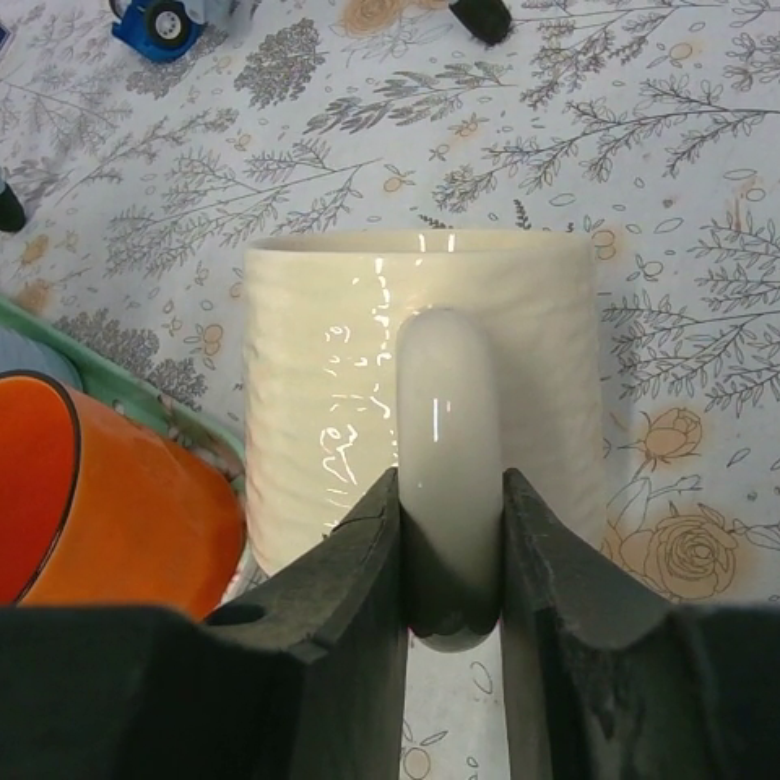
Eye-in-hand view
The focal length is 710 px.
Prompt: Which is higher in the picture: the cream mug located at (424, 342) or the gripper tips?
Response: The cream mug located at (424, 342)

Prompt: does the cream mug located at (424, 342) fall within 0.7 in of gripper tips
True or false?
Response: False

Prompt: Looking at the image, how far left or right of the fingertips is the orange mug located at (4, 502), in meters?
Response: 0.164 left

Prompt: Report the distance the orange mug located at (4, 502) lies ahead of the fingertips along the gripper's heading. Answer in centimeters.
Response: 5.1

